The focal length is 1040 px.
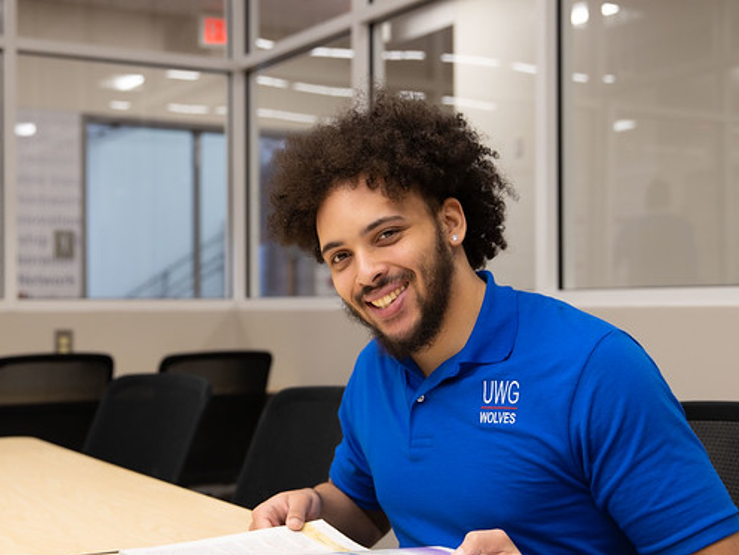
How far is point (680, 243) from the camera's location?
127 inches

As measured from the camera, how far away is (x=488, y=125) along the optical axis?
157 inches

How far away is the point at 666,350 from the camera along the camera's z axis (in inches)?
120

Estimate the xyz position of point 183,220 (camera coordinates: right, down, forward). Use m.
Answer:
(-0.98, -0.30, 5.48)

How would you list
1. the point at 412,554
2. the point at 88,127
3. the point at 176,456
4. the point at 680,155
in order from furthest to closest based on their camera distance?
the point at 88,127
the point at 680,155
the point at 176,456
the point at 412,554

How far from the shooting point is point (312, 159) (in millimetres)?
1606

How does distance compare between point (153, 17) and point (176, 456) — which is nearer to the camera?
point (176, 456)

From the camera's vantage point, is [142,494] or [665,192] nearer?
[142,494]

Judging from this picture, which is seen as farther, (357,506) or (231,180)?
(231,180)

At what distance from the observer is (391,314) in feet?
4.86

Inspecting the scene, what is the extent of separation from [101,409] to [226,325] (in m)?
2.63

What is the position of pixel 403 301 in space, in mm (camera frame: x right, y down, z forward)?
(48, 34, 1473)

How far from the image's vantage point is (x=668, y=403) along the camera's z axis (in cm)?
129

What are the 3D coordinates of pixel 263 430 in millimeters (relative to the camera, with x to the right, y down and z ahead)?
(-221, 320, 2167)

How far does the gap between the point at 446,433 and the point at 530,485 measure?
139 mm

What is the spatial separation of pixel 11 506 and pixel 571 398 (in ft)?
3.74

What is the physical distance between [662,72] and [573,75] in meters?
0.36

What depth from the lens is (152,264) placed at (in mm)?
5367

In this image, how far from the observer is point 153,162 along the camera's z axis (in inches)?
211

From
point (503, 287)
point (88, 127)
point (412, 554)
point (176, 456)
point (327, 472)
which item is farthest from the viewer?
point (88, 127)

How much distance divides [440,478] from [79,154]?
4155 mm

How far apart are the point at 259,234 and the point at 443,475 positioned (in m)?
4.23

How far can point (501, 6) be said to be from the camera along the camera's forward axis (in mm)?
3938
